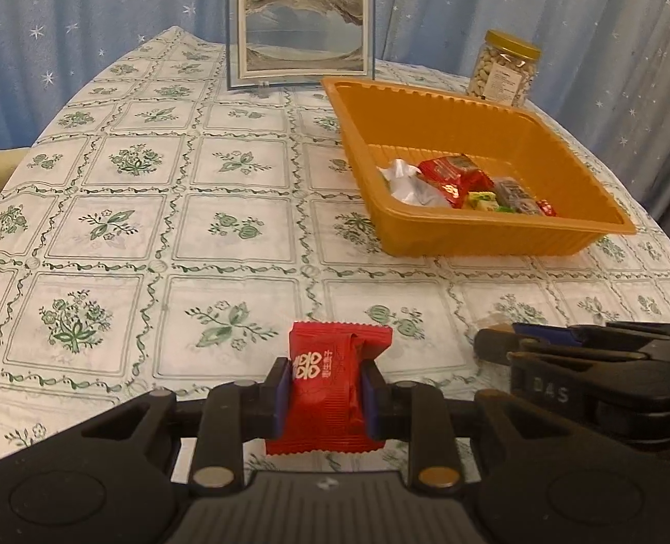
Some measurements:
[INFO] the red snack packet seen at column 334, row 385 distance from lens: 5.4 in
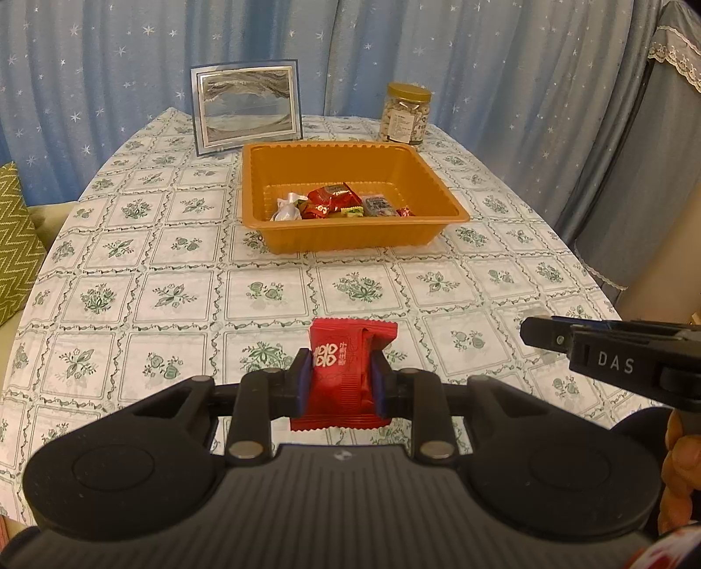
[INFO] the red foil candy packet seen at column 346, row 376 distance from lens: 5.3 in
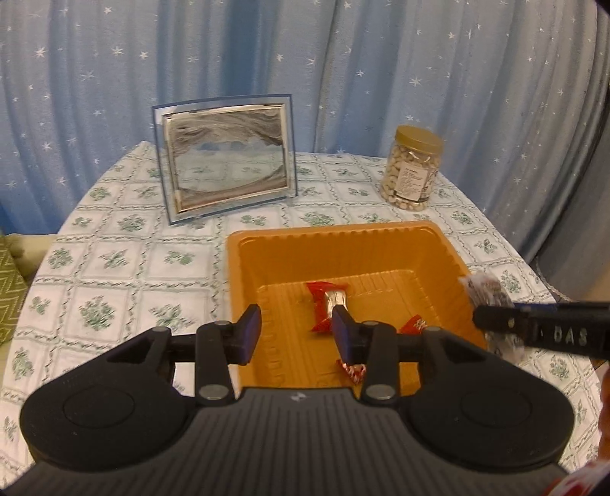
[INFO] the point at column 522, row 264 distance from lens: 16.0 in
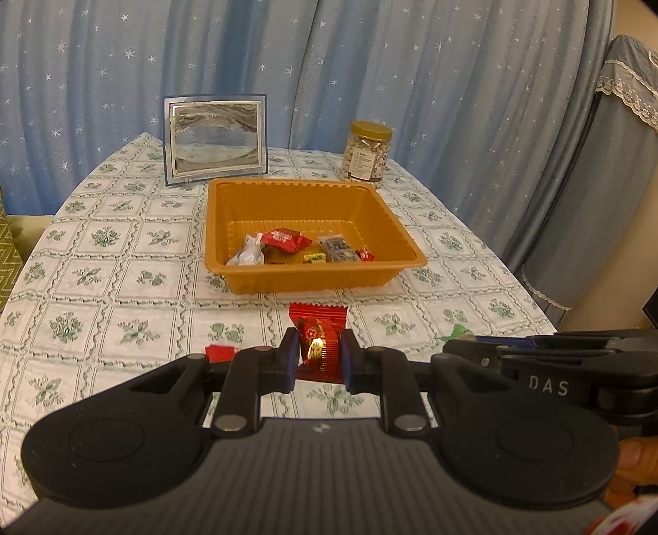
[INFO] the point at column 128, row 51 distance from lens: 21.3 in
